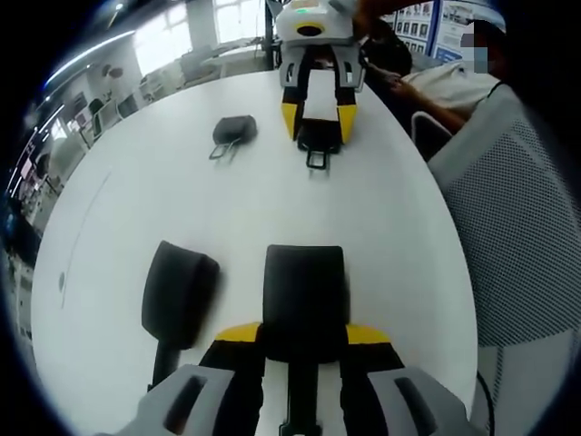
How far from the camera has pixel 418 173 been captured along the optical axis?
198 mm

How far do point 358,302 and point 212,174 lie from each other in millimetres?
196

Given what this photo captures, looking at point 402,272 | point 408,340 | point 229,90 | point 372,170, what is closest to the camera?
point 408,340

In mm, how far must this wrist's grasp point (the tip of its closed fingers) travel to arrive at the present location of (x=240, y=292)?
53

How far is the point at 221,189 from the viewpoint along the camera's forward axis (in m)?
0.185

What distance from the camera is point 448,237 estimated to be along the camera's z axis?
15.4cm

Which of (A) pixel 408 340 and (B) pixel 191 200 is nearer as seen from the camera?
(A) pixel 408 340

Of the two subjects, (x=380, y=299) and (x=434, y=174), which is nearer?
(x=380, y=299)

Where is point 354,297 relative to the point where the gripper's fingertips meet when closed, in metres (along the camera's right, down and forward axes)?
(0.037, -0.012, 0.016)

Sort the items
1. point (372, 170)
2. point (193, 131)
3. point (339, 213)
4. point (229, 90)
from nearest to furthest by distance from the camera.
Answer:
1. point (339, 213)
2. point (372, 170)
3. point (193, 131)
4. point (229, 90)

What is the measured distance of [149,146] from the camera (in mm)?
254

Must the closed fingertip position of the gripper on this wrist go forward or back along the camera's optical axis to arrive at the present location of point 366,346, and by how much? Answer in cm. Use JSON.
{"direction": "back", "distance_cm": 3.9}

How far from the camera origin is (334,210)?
6.68 inches

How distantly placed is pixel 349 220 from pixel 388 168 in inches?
3.79

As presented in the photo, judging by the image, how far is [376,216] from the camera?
0.166 m

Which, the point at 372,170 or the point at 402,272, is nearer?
the point at 402,272

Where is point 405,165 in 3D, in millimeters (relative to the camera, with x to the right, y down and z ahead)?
(134, -86, 204)

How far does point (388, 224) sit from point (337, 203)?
5.1 cm

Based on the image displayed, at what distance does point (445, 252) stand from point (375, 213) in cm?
8.2

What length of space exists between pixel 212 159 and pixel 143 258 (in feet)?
0.457

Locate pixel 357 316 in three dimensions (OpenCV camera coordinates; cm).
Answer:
(4.2, 5.9, 12.5)

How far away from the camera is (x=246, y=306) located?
129mm

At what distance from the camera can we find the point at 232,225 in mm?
163

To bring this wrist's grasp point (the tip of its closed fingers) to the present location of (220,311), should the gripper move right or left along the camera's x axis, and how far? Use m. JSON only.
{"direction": "left", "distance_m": 0.062}

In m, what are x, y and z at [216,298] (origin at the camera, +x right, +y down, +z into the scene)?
(-0.063, 0.049, 0.132)

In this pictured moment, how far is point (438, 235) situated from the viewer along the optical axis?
0.155 m
